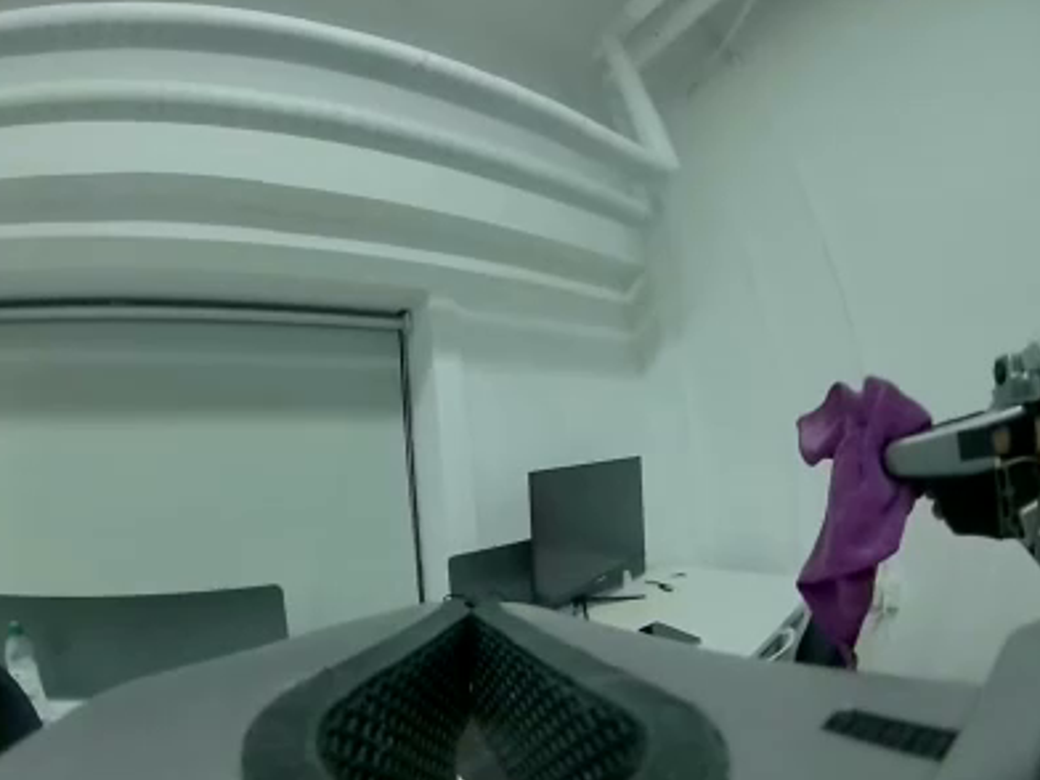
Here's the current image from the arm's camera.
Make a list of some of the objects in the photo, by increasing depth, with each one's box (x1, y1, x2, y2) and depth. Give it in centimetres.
- black monitor: [448, 539, 536, 602], 108.2 cm
- black monitor: [528, 456, 645, 608], 109.2 cm

